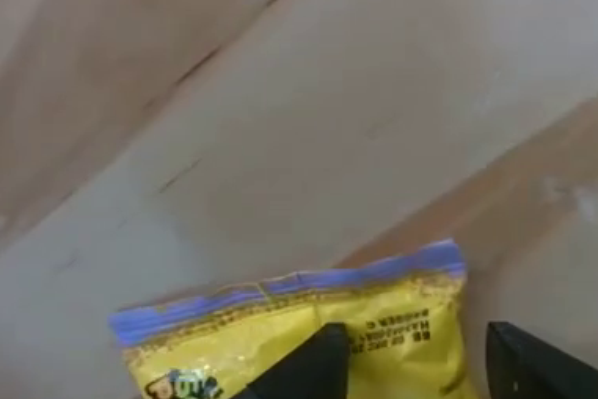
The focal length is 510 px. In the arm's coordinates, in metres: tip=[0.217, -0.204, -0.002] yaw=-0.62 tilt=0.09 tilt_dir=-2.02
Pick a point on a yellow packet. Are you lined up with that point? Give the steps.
Yellow packet: pixel (396, 385)
Spot straight below the gripper: (418, 343)
Offset right in the image: about -0.005 m
Offset up in the image: about -0.010 m
Image right, in the arm's axes = (cos(yaw), sin(yaw)) = (cos(-0.62), sin(-0.62)) = (0.814, -0.581)
Image up, in the arm's axes = (-sin(yaw), cos(yaw)) = (0.581, 0.814)
Move = offset right * image right + offset up * image up = -0.005 * (0.814, -0.581) + (-0.010) * (0.581, 0.814) = (-0.010, -0.005) m
Goal = tip + move = (0.217, -0.204) + (-0.010, -0.005) = (0.207, -0.209) m
Distance to move = sqrt((-0.010)^2 + (-0.005)^2) = 0.011 m
Lined up (within 0.02 m)? 0.011 < 0.02, so yes
